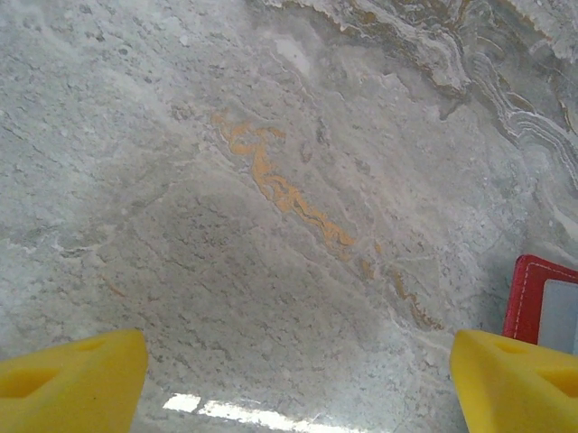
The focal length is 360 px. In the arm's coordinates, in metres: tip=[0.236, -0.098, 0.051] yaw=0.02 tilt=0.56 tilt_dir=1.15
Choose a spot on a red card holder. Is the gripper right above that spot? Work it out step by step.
Red card holder: pixel (533, 271)
Going straight down, the gripper lands at: (270, 317)
Gap right in the image ~ 0.106 m
Gap up in the image ~ 0.016 m
Image right, in the arm's axes = (cos(yaw), sin(yaw)) = (cos(0.02), sin(0.02)) = (1.000, 0.020)
Image up, in the arm's axes = (-sin(yaw), cos(yaw)) = (-0.020, 1.000)
Move = gap right * image right + gap up * image up = 0.106 * (1.000, 0.020) + 0.016 * (-0.020, 1.000) = (0.106, 0.018) m
Target = tip + move = (0.236, -0.098) + (0.106, 0.018) = (0.342, -0.080) m
Distance to move = sqrt(0.106**2 + 0.018**2) = 0.108 m
Lined up (within 0.02 m)? 0.108 >= 0.02, so no
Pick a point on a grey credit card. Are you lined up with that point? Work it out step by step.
Grey credit card: pixel (558, 319)
Going straight down, the gripper lands at: (270, 317)
Gap right in the image ~ 0.120 m
Gap up in the image ~ -0.005 m
Image right, in the arm's axes = (cos(yaw), sin(yaw)) = (cos(0.02), sin(0.02)) = (1.000, 0.020)
Image up, in the arm's axes = (-sin(yaw), cos(yaw)) = (-0.020, 1.000)
Move = gap right * image right + gap up * image up = 0.120 * (1.000, 0.020) + (-0.005) * (-0.020, 1.000) = (0.120, -0.003) m
Target = tip + move = (0.236, -0.098) + (0.120, -0.003) = (0.356, -0.101) m
Distance to move = sqrt(0.120**2 + (-0.003)**2) = 0.120 m
Lined up (within 0.02 m)? 0.120 >= 0.02, so no
